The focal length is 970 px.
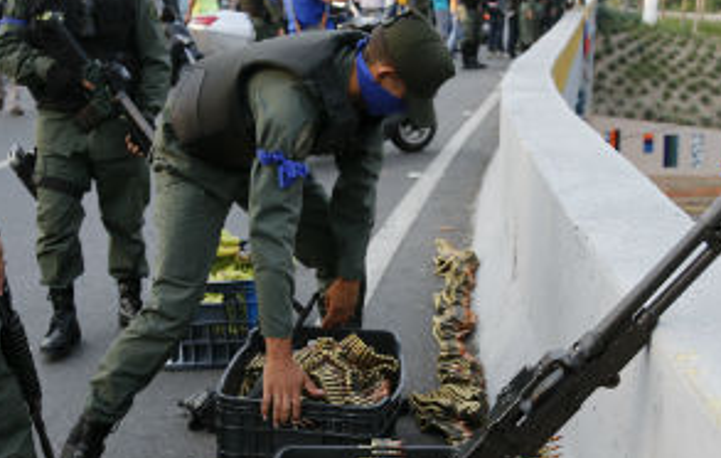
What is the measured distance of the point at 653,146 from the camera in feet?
178

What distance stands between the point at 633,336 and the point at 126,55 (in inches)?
158

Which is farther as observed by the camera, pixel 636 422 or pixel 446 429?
pixel 446 429

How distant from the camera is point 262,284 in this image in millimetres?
3181

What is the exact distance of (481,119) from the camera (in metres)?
13.5

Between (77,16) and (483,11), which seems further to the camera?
(483,11)

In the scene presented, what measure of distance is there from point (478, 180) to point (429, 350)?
14.9 ft

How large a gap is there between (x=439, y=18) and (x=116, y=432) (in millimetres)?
19055

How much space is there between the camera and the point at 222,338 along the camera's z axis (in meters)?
4.91

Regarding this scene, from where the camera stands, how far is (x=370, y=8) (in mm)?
16356

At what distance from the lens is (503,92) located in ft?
23.8

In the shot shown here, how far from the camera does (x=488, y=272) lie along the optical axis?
560 cm

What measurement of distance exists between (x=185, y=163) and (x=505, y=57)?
21.6 m

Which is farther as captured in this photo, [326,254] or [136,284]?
[136,284]

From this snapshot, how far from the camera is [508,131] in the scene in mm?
5992

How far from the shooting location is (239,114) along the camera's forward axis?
354 centimetres

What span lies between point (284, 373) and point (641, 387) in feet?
4.38

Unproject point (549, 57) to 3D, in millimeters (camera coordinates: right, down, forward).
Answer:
(2031, -1824, 10405)

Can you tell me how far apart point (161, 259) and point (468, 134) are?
8.88m

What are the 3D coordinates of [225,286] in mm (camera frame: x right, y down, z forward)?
(-663, 286, 4759)

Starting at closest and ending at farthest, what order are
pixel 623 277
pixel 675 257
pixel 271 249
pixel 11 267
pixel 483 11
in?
1. pixel 675 257
2. pixel 623 277
3. pixel 271 249
4. pixel 11 267
5. pixel 483 11

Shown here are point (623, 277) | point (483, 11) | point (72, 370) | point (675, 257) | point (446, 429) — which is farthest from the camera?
point (483, 11)

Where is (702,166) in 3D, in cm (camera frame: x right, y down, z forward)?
(2143, -391, 6028)
